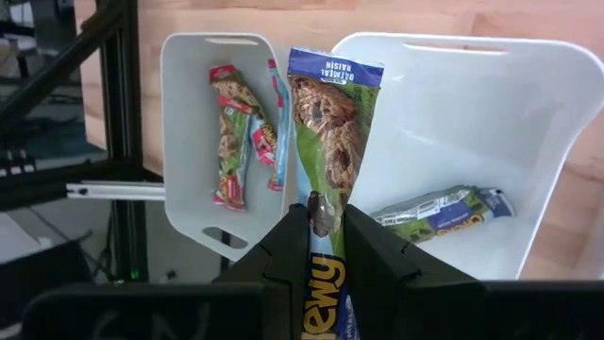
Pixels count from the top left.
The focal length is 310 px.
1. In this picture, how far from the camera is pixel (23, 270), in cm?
It's about 246.0 cm away.
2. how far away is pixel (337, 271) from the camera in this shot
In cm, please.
8.8 cm, roughly.
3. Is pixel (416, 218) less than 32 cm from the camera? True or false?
True
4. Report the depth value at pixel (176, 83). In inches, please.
Estimated at 11.7 in.
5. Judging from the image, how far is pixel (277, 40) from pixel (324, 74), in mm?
Just about 228 mm.
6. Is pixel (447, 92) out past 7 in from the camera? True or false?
True
